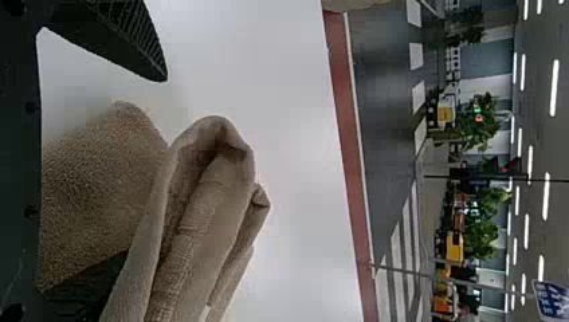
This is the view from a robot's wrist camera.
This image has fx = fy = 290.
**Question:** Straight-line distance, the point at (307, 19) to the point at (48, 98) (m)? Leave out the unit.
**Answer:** 0.41

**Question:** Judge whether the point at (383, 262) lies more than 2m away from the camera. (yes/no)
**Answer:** yes

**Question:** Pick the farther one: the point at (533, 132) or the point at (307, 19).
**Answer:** point at (533, 132)

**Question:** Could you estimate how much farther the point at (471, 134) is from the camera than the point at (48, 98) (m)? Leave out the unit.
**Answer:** 7.80

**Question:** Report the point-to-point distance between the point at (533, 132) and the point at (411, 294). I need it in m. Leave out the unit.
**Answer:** 6.37

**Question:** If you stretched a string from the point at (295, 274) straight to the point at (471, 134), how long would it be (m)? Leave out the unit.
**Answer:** 9.18

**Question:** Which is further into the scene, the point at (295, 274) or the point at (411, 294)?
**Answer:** point at (411, 294)

